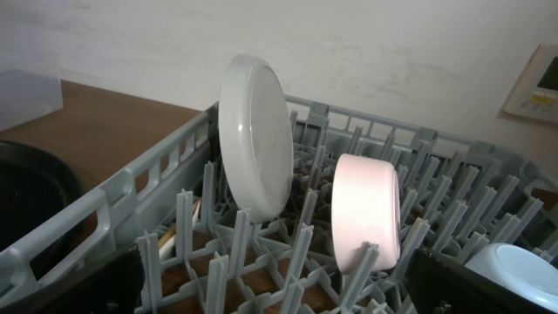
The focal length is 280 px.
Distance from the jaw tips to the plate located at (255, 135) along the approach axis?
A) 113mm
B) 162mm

B

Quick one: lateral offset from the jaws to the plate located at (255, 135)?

19mm left

